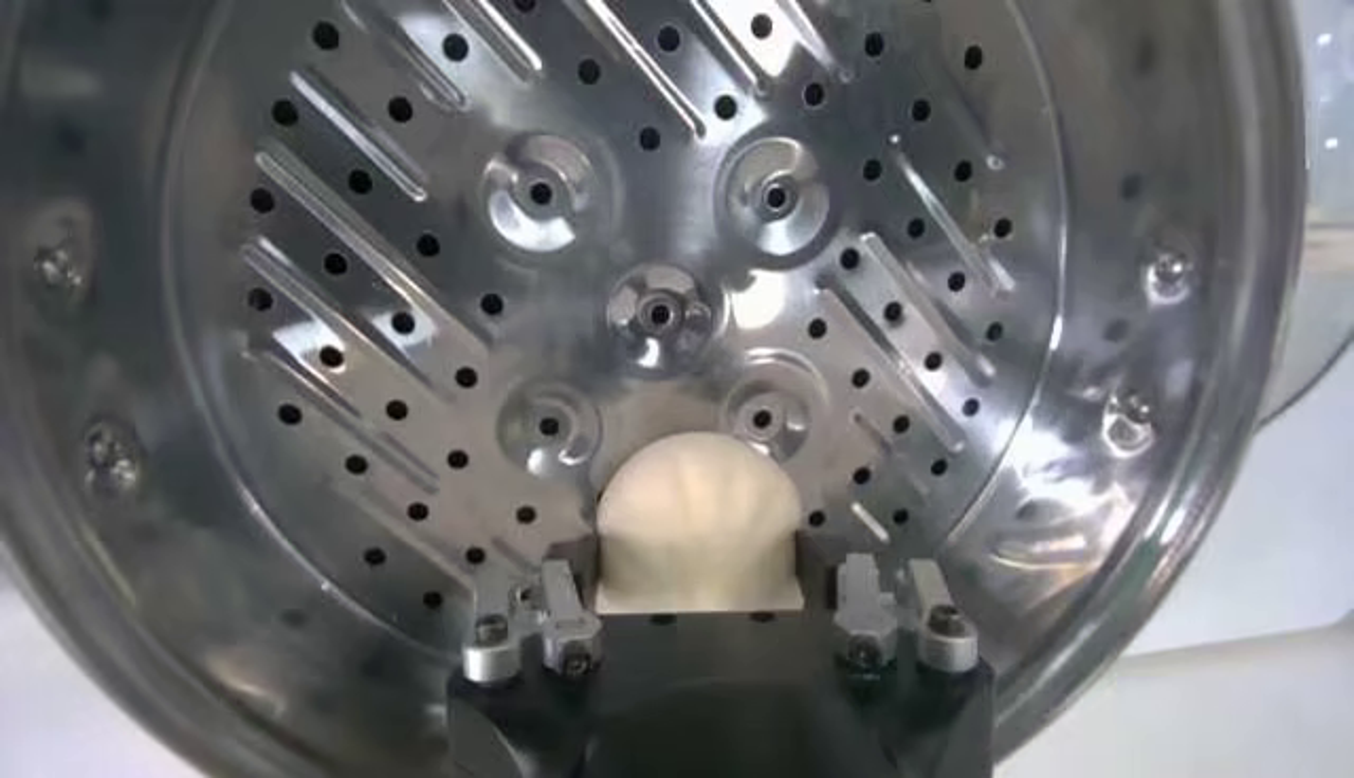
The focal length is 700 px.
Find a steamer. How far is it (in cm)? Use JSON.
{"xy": [1185, 421], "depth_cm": 20.5}
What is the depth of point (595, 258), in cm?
21.8
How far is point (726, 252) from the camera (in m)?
0.23
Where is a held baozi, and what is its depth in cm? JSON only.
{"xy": [699, 508], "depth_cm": 23.4}
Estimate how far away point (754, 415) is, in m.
0.24
